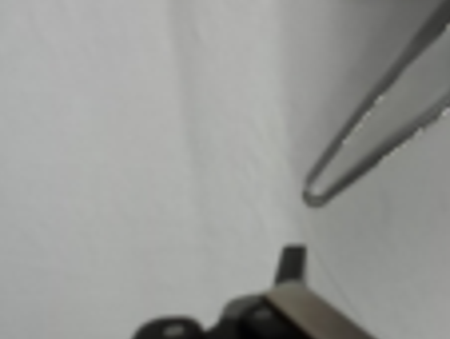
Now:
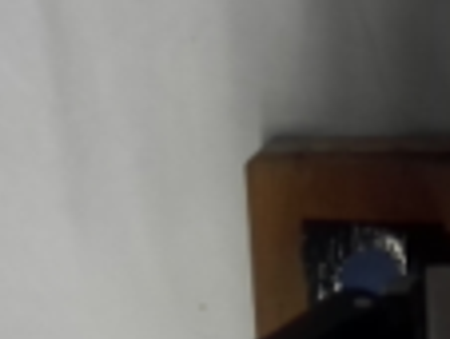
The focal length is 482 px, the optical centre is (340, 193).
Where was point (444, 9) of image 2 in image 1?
out of view
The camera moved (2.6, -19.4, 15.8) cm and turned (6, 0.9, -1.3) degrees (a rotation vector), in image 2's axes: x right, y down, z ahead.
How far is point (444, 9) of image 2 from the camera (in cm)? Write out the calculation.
Same point in image 1: out of view, so can't triangulate
Estimated depth ≈ 18.3 cm
